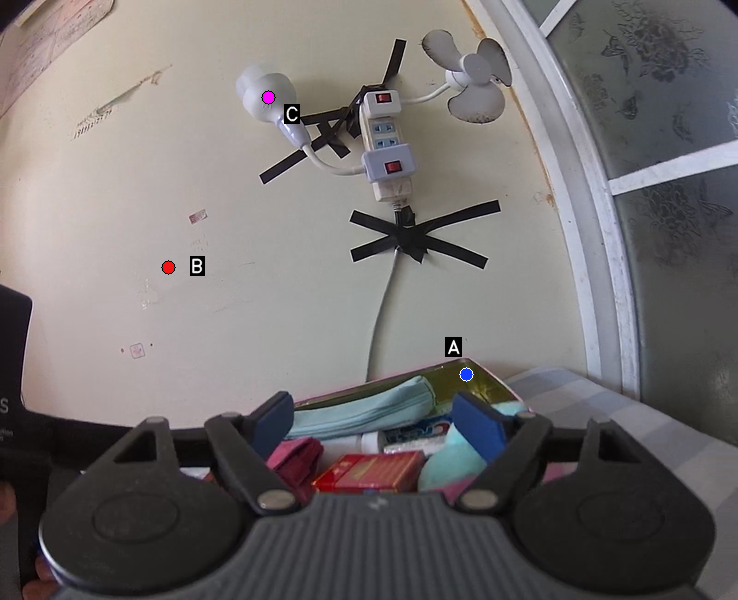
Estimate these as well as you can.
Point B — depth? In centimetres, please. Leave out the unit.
48.4
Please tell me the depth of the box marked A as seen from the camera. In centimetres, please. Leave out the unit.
47.8
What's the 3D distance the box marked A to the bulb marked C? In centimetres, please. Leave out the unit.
48.4
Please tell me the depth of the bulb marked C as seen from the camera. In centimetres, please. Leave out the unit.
38.6
